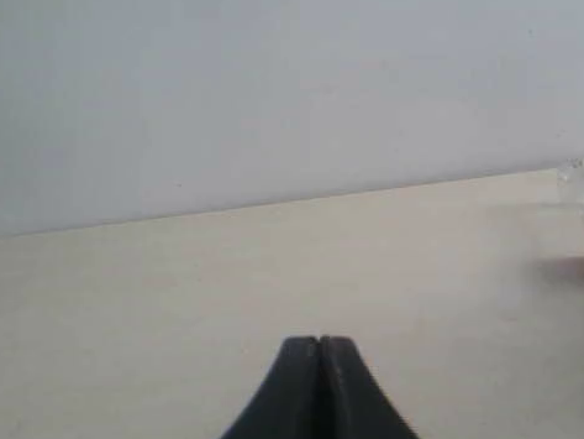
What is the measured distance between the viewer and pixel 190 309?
1.709 ft

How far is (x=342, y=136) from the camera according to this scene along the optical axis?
2.256 feet

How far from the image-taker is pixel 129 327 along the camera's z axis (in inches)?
19.88

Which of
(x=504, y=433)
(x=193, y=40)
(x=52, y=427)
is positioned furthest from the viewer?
(x=193, y=40)

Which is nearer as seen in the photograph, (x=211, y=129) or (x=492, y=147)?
(x=211, y=129)

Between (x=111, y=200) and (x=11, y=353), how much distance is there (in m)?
0.234

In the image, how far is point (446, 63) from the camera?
662 mm

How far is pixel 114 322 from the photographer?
514mm

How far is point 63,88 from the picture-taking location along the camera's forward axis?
62.3 centimetres

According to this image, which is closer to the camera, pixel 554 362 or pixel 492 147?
pixel 554 362

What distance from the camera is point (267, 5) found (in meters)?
0.609

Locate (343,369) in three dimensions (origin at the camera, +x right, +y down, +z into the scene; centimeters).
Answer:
(0.9, 2.5, 10.0)

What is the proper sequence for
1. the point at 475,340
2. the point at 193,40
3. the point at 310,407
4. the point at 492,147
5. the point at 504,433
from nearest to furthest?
the point at 310,407
the point at 504,433
the point at 475,340
the point at 193,40
the point at 492,147

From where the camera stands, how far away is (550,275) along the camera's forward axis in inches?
20.49

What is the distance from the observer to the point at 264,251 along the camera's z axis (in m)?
0.601

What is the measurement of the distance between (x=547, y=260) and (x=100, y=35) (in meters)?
0.473

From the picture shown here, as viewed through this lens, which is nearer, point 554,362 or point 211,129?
point 554,362

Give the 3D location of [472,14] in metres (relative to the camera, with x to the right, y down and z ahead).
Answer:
(0.191, -0.217, 0.639)

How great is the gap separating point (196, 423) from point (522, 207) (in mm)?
421

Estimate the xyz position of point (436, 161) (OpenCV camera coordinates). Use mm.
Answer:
(173, -69, 720)

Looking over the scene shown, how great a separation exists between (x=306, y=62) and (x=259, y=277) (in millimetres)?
239

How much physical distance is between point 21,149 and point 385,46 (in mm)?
394

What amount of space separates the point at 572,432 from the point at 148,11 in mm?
508
